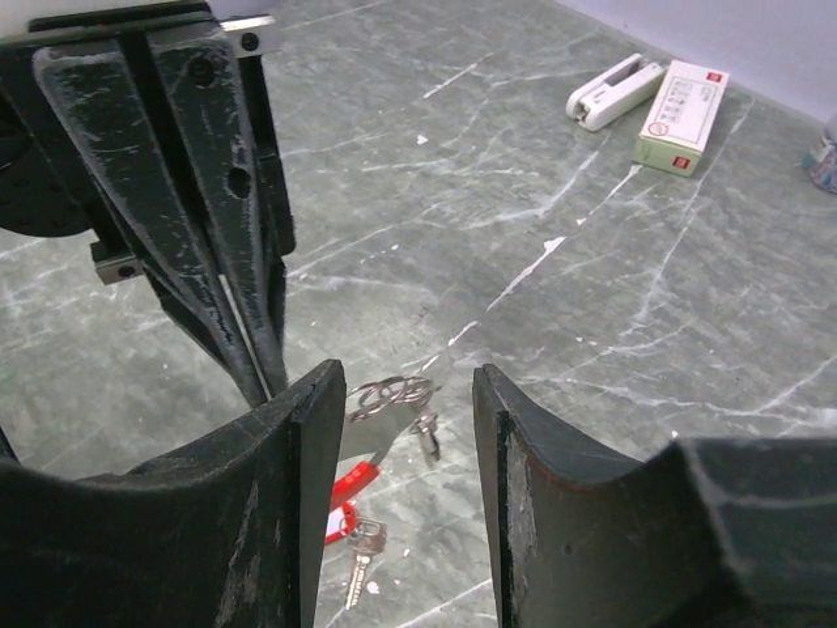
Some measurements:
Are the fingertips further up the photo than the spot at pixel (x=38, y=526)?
Yes.

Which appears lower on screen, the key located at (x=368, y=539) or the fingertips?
The key located at (x=368, y=539).

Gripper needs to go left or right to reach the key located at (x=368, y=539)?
Left.

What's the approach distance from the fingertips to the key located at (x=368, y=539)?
Approximately 1.4cm.

